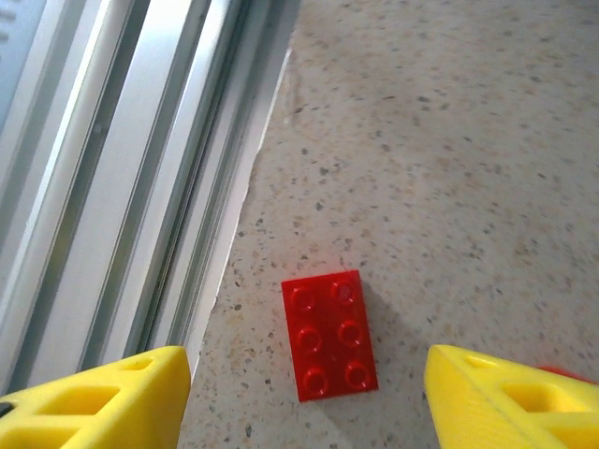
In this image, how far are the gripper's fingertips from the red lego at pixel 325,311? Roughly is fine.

5 centimetres

